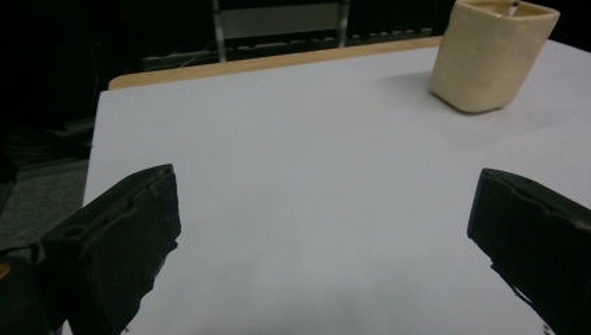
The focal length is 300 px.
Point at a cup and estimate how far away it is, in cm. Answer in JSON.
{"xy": [494, 41], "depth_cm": 30.8}
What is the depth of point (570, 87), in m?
0.436
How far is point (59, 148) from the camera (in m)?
1.228
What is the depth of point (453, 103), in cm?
37.1
